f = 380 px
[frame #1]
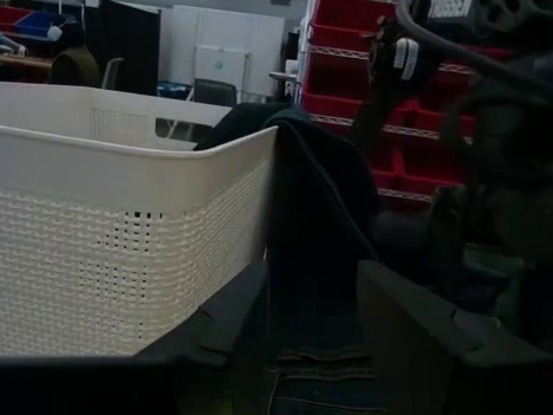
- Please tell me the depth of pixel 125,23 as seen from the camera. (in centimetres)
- 327.0 cm
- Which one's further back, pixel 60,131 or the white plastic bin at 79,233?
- pixel 60,131
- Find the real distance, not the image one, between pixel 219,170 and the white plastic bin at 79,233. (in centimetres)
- 7.7 cm
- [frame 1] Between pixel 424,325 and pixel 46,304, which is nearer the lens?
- pixel 424,325
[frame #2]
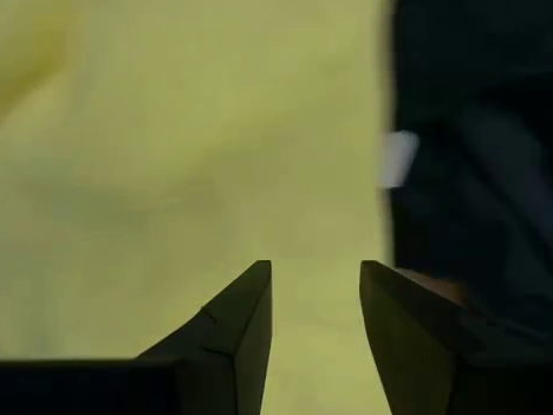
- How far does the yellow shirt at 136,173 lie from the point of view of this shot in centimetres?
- 20.2 cm
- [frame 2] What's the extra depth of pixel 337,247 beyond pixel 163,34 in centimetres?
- 5.7 cm
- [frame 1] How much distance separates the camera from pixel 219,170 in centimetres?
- 20.9 cm
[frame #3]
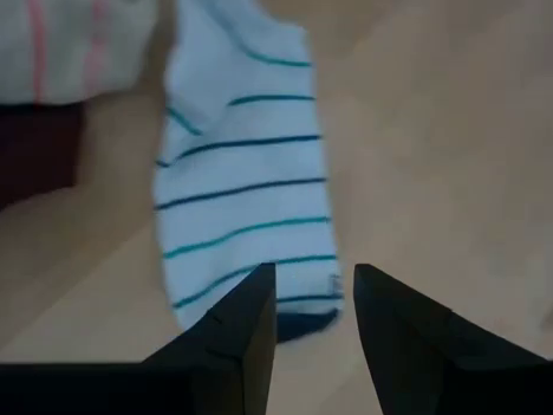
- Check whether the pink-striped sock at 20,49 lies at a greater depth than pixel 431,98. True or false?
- false
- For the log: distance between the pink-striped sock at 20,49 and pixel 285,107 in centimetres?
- 10.0 cm
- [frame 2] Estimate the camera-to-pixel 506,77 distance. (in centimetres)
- 21.9 cm
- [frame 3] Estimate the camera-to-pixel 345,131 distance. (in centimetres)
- 19.3 cm
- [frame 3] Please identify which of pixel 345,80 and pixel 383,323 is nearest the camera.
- pixel 383,323
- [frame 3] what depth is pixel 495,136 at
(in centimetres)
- 22.5 cm
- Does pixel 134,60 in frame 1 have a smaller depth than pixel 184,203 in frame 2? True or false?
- false
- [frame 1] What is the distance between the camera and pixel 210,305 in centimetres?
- 7.6 cm
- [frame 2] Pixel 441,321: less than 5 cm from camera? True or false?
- false
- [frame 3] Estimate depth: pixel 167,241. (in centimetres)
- 15.9 cm
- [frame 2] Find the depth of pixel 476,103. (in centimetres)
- 21.9 cm
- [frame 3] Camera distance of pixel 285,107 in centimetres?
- 17.2 cm
